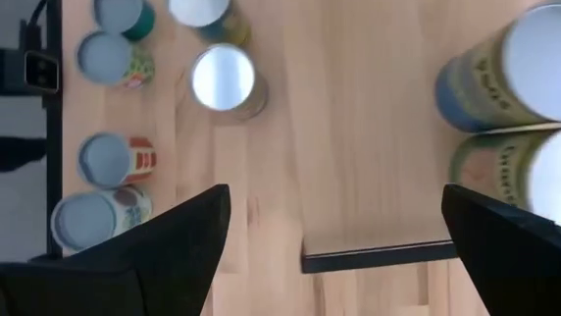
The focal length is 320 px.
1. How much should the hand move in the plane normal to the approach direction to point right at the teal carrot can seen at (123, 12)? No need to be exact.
left 24 cm, then up 7 cm
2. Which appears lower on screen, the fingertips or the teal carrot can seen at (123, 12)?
the fingertips
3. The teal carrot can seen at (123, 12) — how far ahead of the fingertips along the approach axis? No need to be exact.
32 cm
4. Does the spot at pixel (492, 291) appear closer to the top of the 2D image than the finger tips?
no
